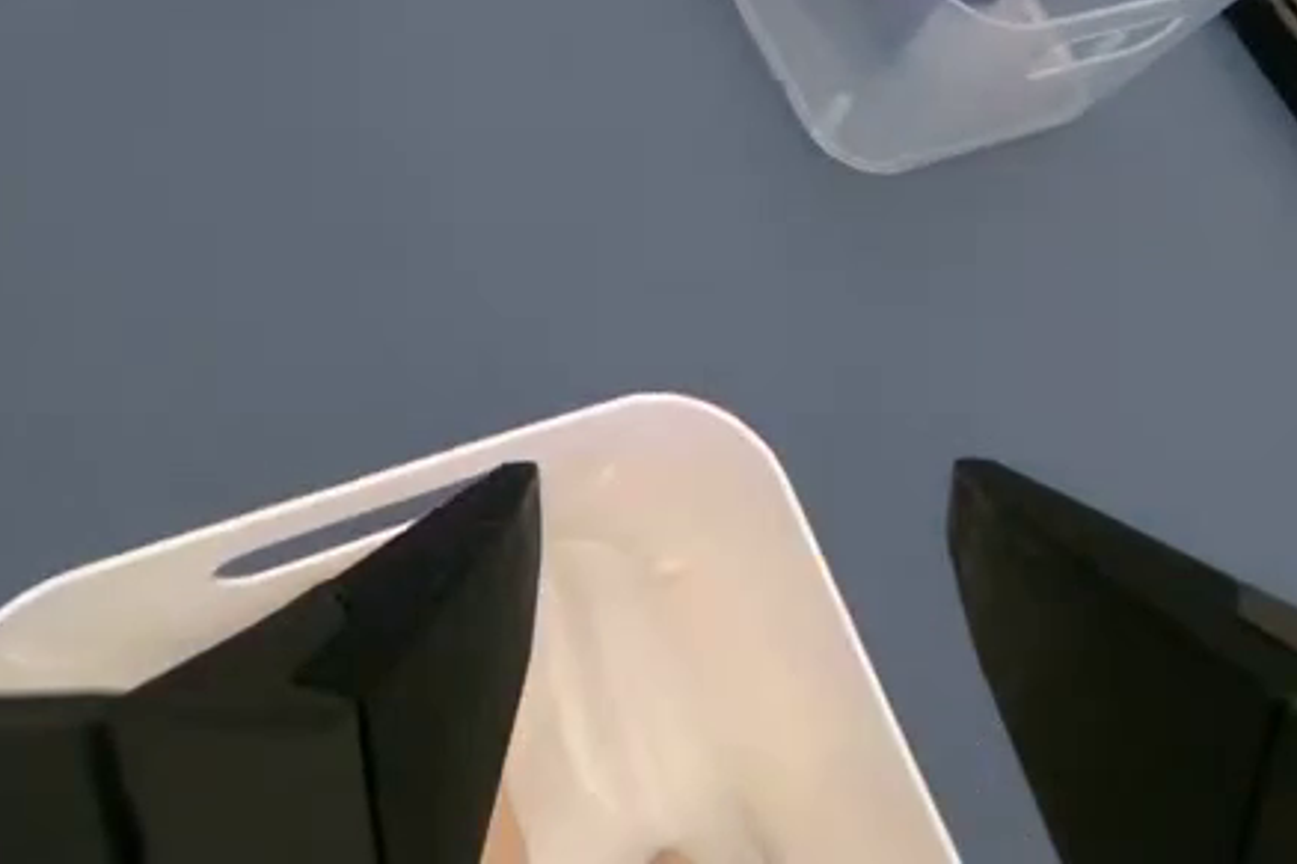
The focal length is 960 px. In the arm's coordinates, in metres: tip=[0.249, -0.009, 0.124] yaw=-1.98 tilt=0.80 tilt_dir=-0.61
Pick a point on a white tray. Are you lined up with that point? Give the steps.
White tray: at (675, 464)
Going straight down, the gripper lands at: (577, 636)
Gap right in the picture ≈ 0.010 m
Gap up in the picture ≈ 0.026 m
Picture right, in the arm's axes = (cos(yaw), sin(yaw)) = (cos(-1.98), sin(-1.98)) = (-0.398, -0.917)
Picture up, in the arm's axes = (-sin(yaw), cos(yaw)) = (0.917, -0.398)
Move = gap right × picture right + gap up × picture up = 0.010 × (-0.398, -0.917) + 0.026 × (0.917, -0.398) = (0.020, -0.020) m
New position = tip + move = (0.249, -0.009) + (0.020, -0.020) = (0.269, -0.029) m
Distance to move = √(0.020² + (-0.020)²) = 0.028 m
Lined up (within 0.02 m)? 0.028 ≥ 0.02, so no
